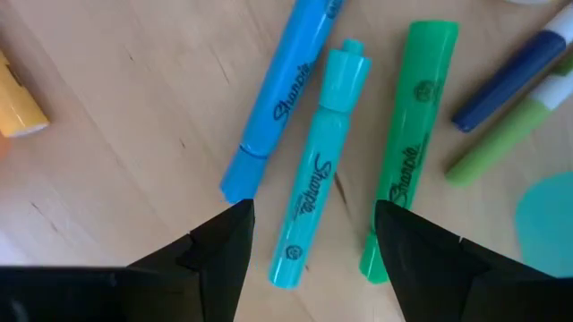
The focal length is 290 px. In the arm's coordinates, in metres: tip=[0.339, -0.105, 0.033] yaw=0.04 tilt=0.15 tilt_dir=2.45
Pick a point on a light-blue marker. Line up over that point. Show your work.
Light-blue marker: pixel (349, 65)
Spot straight below the gripper: (316, 195)
Error right in the image ≈ 0.012 m
Error up in the image ≈ 0.055 m
Image right, in the arm's axes = (cos(yaw), sin(yaw)) = (cos(0.04), sin(0.04)) = (0.999, 0.040)
Image up, in the arm's axes = (-sin(yaw), cos(yaw)) = (-0.040, 0.999)
Move = error right × image right + error up × image up = 0.012 × (0.999, 0.040) + 0.055 × (-0.040, 0.999) = (0.010, 0.055) m
Goal = tip + move = (0.339, -0.105) + (0.010, 0.055) = (0.349, -0.050) m
Distance to move = √(0.010² + 0.055²) = 0.056 m
Lined up to begin with (within 0.02 m)? 0.056 ≥ 0.02, so no
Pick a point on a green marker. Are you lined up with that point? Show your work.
Green marker: pixel (546, 97)
Spot straight below the gripper: (316, 195)
Error right in the image ≈ 0.092 m
Error up in the image ≈ 0.042 m
Image right, in the arm's axes = (cos(yaw), sin(yaw)) = (cos(0.04), sin(0.04)) = (0.999, 0.040)
Image up, in the arm's axes = (-sin(yaw), cos(yaw)) = (-0.040, 0.999)
Move = error right × image right + error up × image up = 0.092 × (0.999, 0.040) + 0.042 × (-0.040, 0.999) = (0.090, 0.046) m
Goal = tip + move = (0.339, -0.105) + (0.090, 0.046) = (0.429, -0.059) m
Distance to move = √(0.090² + 0.046²) = 0.101 m
Lined up (within 0.02 m)? 0.101 ≥ 0.02, so no
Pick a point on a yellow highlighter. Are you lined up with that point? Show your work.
Yellow highlighter: pixel (22, 117)
Spot straight below the gripper: (316, 195)
Error right in the image ≈ -0.142 m
Error up in the image ≈ 0.035 m
Image right, in the arm's axes = (cos(yaw), sin(yaw)) = (cos(0.04), sin(0.04)) = (0.999, 0.040)
Image up, in the arm's axes = (-sin(yaw), cos(yaw)) = (-0.040, 0.999)
Move = error right × image right + error up × image up = -0.142 × (0.999, 0.040) + 0.035 × (-0.040, 0.999) = (-0.143, 0.029) m
Goal = tip + move = (0.339, -0.105) + (-0.143, 0.029) = (0.196, -0.076) m
Distance to move = √((-0.143)² + 0.029²) = 0.146 m
Lined up (within 0.02 m)? 0.146 ≥ 0.02, so no
